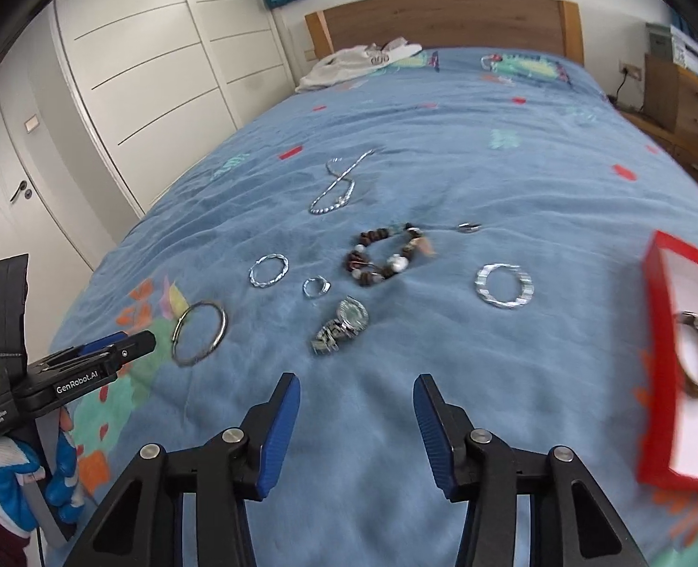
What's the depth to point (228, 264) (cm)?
29.1 cm
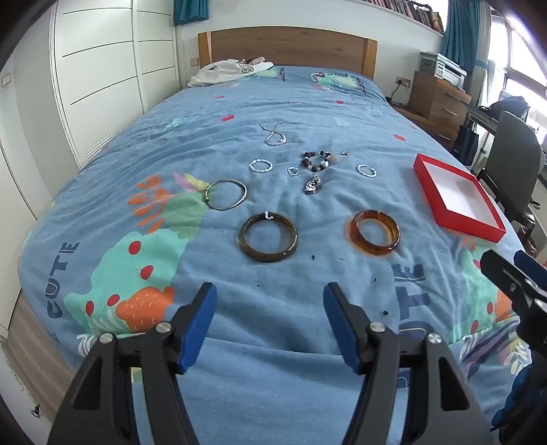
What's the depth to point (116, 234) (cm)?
27.1 cm
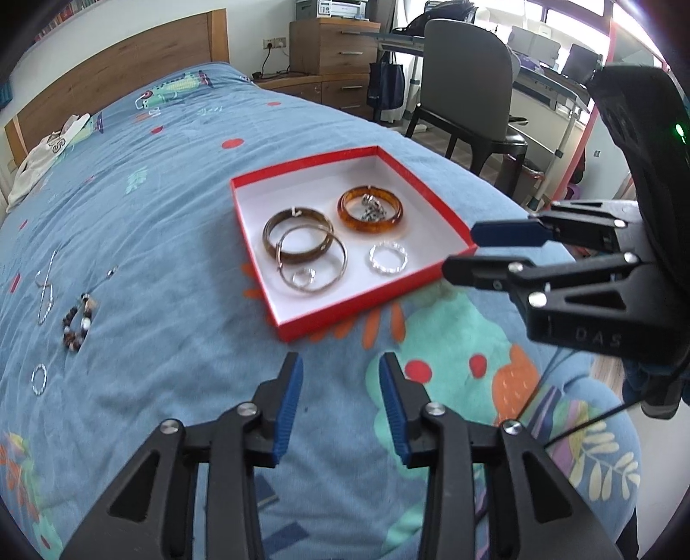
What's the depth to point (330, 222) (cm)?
27.5 cm
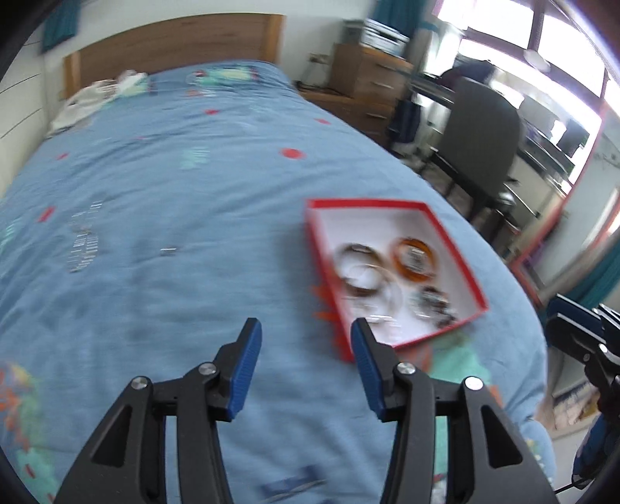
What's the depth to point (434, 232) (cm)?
33.7 cm
